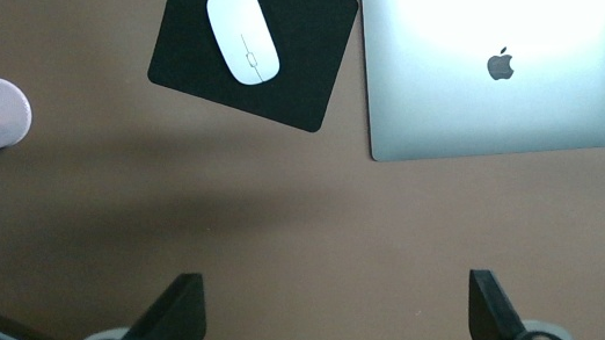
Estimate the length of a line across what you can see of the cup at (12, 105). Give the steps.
Real size ≈ 6.9 cm
Endpoints: (12, 84), (12, 144)
Size in the image = 144 - 84 = 60 px
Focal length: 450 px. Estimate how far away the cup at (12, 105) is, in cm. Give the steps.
Distance = focal length · real size / size in the image = 450 · 6.9 / 60 = 51.8 cm
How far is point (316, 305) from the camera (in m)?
0.558
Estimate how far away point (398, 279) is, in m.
0.555
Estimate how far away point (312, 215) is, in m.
0.541
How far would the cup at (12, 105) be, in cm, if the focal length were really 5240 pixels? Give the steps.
Distance = focal length · real size / size in the image = 5240 · 6.9 / 60 = 602.6 cm
